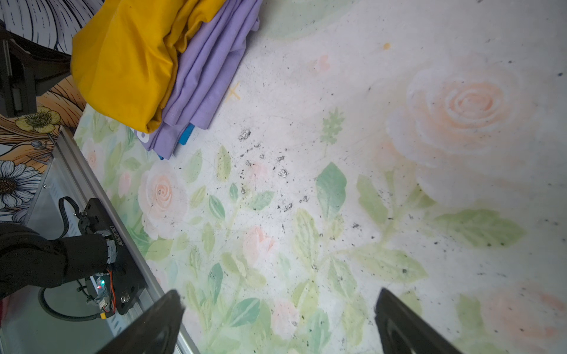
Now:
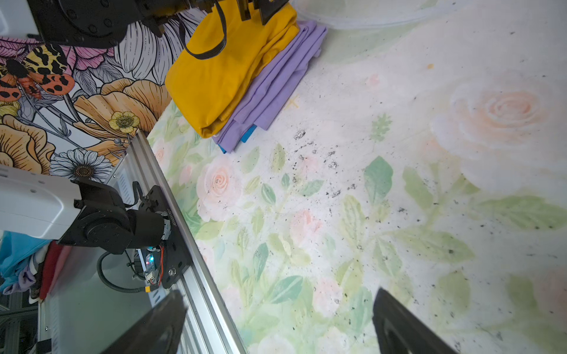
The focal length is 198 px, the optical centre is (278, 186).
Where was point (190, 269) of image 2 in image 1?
[145, 292]
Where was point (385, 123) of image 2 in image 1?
[337, 121]
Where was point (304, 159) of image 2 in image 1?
[251, 165]
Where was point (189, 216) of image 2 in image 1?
[135, 234]
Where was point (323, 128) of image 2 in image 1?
[270, 126]
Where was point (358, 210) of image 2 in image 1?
[312, 226]
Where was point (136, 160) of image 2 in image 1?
[66, 165]
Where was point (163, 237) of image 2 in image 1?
[108, 261]
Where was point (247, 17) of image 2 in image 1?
out of view
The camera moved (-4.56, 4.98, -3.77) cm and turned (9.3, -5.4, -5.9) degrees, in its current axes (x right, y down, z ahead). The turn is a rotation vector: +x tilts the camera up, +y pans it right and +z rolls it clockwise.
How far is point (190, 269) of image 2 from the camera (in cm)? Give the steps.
Match in image 1: (145, 292)
Lens distortion: small, but non-square pixels can throw off triangulation
Depth by eye ≈ 33.7 cm
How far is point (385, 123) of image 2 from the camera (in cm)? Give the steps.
Match in image 1: (337, 121)
Lens distortion: small
With the camera's turn undone = (337, 121) rotated by (-9.3, 5.4, 5.9) degrees = (360, 161)
Parallax in y = 161 − 123 = 38 px
Pixels from centre = 161 − 186 = -25 px
Depth = (focal length × move down − pixels from centre × move ahead) ÷ parallax = (198 × 4.98 − (-25) × (-3.77)) ÷ 38 = (986.04 − 94.25) ÷ 38 = 891.79 ÷ 38 = 23.5 cm
